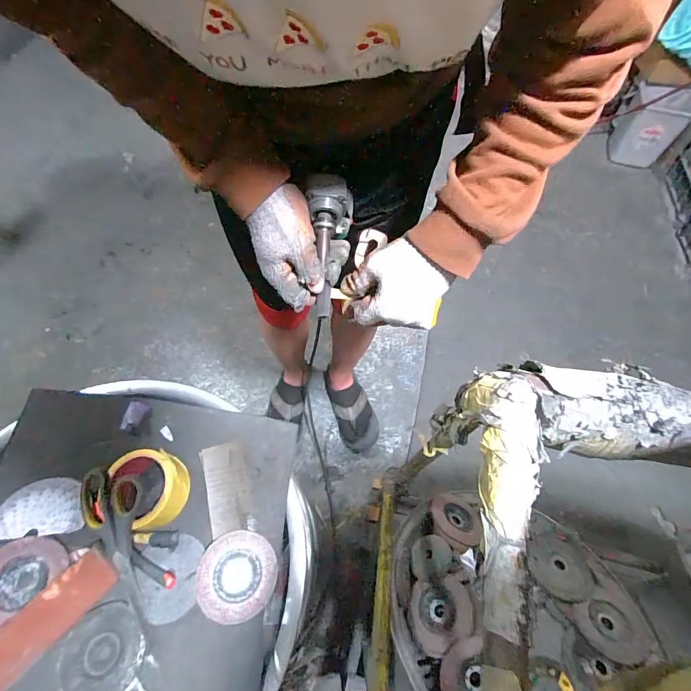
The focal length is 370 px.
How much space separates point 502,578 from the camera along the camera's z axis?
0.177 meters

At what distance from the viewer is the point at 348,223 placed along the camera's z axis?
46.0 centimetres

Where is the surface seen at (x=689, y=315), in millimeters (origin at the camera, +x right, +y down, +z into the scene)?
(1072, -94, 1130)

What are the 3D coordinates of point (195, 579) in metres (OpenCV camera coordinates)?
(-0.174, 0.271, 0.427)

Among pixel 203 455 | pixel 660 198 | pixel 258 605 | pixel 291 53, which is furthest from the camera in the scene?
pixel 660 198

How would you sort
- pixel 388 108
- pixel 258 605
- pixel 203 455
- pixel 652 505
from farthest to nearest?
pixel 652 505 > pixel 203 455 > pixel 258 605 > pixel 388 108

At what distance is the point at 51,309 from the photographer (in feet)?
3.410

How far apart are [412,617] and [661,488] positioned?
0.751 m

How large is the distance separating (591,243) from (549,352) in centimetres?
52.4

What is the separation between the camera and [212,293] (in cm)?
110.2

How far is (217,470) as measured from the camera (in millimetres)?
487

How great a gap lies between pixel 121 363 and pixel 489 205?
993 millimetres

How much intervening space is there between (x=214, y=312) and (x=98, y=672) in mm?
826

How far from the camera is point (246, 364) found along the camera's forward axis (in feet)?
3.286

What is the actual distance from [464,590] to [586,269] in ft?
3.696

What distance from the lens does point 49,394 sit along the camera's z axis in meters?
0.524

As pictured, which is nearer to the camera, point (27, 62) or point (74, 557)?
point (74, 557)

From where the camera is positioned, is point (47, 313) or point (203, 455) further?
point (47, 313)

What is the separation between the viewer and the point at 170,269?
1132 mm

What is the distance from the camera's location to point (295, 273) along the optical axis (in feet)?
1.291

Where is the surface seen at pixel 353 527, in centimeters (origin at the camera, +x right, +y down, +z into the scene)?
(1.8, 41.4, 83.3)

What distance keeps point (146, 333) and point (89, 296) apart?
0.229m
